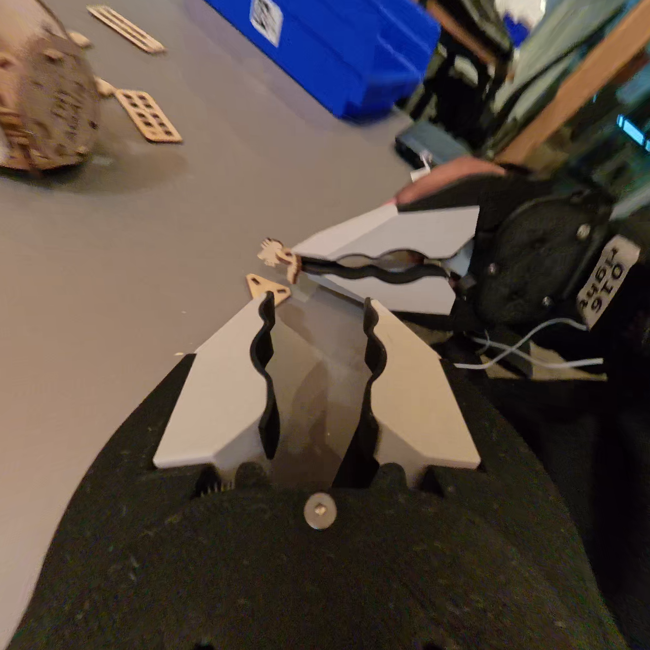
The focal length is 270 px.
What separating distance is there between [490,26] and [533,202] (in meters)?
1.499

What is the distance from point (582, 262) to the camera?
0.145 m

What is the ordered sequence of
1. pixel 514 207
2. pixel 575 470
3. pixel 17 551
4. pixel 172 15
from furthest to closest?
pixel 172 15 > pixel 575 470 > pixel 514 207 > pixel 17 551

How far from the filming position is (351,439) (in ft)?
0.510

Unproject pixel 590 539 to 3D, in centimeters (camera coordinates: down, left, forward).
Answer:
(10.7, -13.3, 13.6)

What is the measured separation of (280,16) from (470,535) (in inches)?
18.67

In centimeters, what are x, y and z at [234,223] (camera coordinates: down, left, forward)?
(-7.2, 6.5, 19.5)

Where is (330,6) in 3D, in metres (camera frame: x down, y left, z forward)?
(-0.327, -0.006, 0.280)

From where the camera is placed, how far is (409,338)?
4.01 inches

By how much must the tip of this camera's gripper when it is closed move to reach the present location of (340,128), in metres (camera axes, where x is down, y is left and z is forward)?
(-0.231, -0.020, 0.187)

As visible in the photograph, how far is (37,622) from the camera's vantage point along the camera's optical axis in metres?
0.041

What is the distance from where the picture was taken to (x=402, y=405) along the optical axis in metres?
0.075

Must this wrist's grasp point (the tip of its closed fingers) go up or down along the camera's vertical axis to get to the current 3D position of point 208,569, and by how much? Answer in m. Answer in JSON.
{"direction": "down", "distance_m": 0.053}

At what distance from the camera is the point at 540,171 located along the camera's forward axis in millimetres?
3066

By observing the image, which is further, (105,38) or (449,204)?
(105,38)

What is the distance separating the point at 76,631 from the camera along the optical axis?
38mm

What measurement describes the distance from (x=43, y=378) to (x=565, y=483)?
0.877ft

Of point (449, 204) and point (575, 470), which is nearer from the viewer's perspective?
point (449, 204)

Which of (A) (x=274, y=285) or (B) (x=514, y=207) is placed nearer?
(B) (x=514, y=207)

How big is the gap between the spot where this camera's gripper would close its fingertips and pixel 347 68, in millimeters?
315

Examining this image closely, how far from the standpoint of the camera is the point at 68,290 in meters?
0.131

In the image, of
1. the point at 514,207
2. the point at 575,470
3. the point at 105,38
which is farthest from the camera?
the point at 105,38

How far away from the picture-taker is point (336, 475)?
0.469 ft

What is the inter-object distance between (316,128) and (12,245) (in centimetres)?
29.7

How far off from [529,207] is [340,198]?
0.563 ft

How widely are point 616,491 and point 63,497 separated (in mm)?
255

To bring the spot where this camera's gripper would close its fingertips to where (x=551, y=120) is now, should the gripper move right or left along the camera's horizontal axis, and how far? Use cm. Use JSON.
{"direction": "right", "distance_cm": 162.0}
